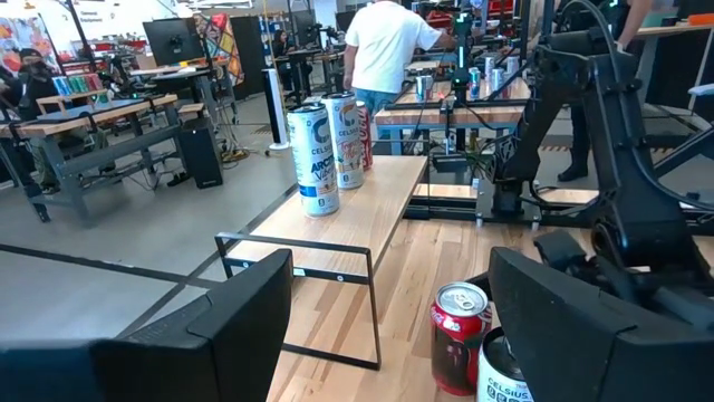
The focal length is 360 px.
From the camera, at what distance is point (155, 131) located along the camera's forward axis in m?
3.416

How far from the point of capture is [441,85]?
211.1cm

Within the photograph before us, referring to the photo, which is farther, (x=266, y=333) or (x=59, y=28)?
(x=59, y=28)

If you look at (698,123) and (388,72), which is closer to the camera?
(388,72)

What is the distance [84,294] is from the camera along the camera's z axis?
83.66 inches

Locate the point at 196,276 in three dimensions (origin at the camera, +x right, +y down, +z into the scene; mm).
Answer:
(-998, 441, 2208)

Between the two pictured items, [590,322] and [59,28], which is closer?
[590,322]

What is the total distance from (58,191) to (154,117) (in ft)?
3.414

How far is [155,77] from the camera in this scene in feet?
11.764

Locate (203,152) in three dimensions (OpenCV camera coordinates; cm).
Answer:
(-152.2, -50.8, 351.5)

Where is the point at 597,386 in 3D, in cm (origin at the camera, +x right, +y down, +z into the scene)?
(4.2, 3.2, 6.3)

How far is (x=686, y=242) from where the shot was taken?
1.111 ft

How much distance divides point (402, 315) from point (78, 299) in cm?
233.0

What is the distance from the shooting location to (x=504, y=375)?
0.864 feet

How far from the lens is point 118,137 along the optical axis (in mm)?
3445

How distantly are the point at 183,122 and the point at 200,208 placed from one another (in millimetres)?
1011

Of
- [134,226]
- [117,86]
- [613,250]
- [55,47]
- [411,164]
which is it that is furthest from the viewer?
[55,47]

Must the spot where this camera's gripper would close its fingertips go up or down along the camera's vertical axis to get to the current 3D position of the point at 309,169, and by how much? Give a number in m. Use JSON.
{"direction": "up", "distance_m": 0.068}

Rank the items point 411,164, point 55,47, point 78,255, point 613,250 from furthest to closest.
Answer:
point 55,47 → point 78,255 → point 411,164 → point 613,250

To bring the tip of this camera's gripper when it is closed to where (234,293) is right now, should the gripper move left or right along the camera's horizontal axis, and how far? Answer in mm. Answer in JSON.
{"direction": "left", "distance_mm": 37}

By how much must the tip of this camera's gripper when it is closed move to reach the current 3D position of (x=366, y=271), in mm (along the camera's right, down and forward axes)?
(-2, 55, 290)

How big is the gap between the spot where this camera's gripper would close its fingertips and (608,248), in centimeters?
34.9

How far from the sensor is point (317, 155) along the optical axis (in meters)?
0.496

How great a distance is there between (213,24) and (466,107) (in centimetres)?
366.2

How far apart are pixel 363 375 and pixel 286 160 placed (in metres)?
3.871

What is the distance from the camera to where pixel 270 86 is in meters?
4.386

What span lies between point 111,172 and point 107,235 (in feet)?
3.319
